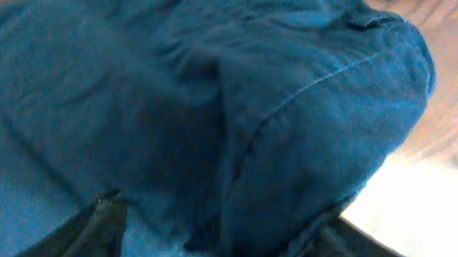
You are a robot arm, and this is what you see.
(1) sideways move needed to align with the navy fabric at (199, 82) in centimetres? Digits only. Use signs: + is right.
Solution: -0.5
(2) How far ahead of your fingertips is the navy fabric at (199, 82), counting only the way the gripper faces in centimetres? Digits only.
Solution: 12.5
